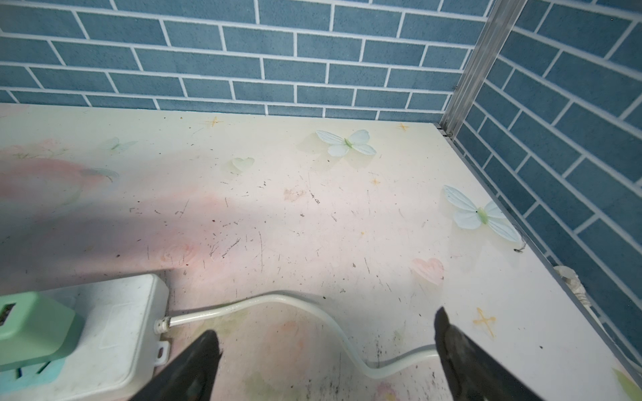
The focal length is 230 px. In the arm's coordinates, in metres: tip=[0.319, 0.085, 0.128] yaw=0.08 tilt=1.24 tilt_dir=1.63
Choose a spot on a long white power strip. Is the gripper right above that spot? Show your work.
Long white power strip: at (105, 371)
Going straight down, the gripper lands at: (315, 389)
Gap right in the image ≈ -0.143 m
Gap up in the image ≈ 0.004 m
Image right, in the arm's axes = (cos(yaw), sin(yaw)) = (cos(0.08), sin(0.08)) = (0.997, 0.080)
Image up, in the arm's axes = (-sin(yaw), cos(yaw)) = (-0.080, 0.997)
Move = gap right * image right + gap up * image up = -0.143 * (0.997, 0.080) + 0.004 * (-0.080, 0.997) = (-0.143, -0.007) m
Target = tip + move = (0.319, 0.085) + (-0.143, -0.007) = (0.176, 0.078) m
Distance to move = sqrt((-0.143)^2 + (-0.007)^2) = 0.143 m
Lined up (within 0.02 m)? 0.143 >= 0.02, so no
